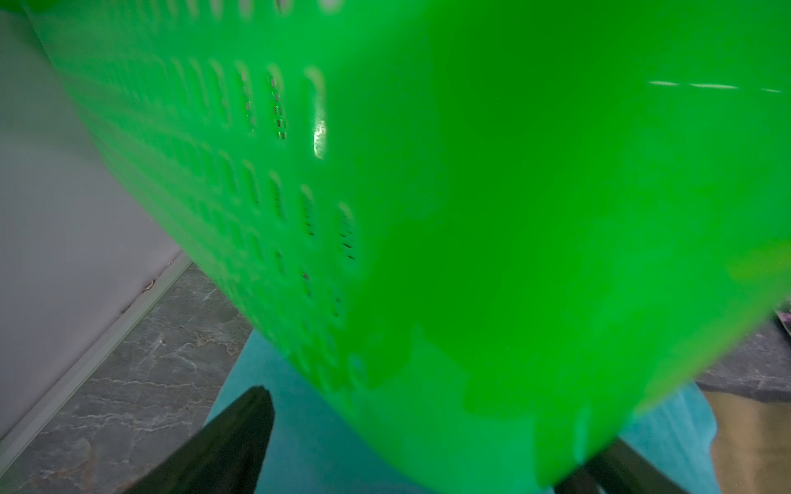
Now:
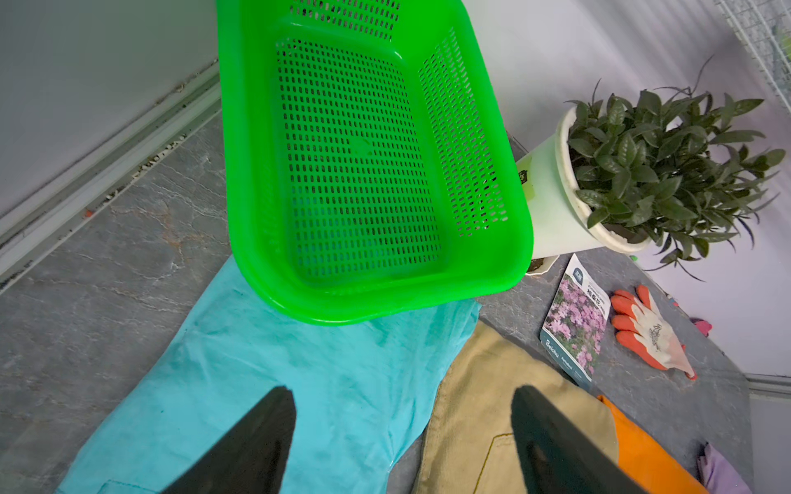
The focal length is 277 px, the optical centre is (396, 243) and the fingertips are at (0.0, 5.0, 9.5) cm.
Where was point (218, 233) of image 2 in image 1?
[176, 452]
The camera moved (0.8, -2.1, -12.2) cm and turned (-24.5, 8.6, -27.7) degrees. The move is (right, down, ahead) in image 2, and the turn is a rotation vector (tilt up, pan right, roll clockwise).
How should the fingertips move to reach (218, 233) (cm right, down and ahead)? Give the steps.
Match in image 1: (176, 452)
Lens distortion: small
Without the rotation = (176, 452) rotated by (24.5, -8.6, 27.7) degrees = (87, 198)
Shift in x = 87 - 218 = -131 px
Pixels from centre = 87 - 396 = -309 px
Depth = (focal length * move right - pixels from centre * move ahead) / shift = (277 * 0.8 - (-309) * (-12.2)) / (-131) = (221.6 - 3769.8) / (-131) = -3548.2 / (-131) = 27.1 cm
Right of the camera = (x - centre x) * depth / focal length = (218 - 396) * 27.1 / 277 = -17.4 cm
Down from the camera = (y - centre y) * depth / focal length = (233 - 243) * 27.1 / 277 = -1.0 cm
Offset = (right, down, depth) - fingertips = (-17.4, -1.0, 27.1) - (0.0, 5.0, 9.5) = (-17.4, -6.0, 17.6) cm
If I closed now, would that point be between the fingertips? no
